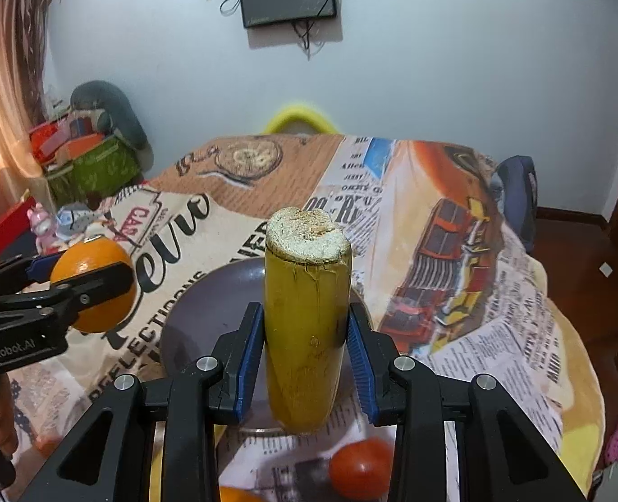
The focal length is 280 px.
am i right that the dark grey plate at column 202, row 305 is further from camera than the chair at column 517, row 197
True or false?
false
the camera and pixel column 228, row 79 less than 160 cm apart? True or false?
true
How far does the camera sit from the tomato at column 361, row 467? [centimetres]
approximately 12.9 cm
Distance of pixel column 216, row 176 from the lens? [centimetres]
approximately 45.0 cm
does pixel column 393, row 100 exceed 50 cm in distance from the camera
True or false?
true
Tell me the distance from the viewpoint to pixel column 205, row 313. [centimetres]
approximately 26.7 cm
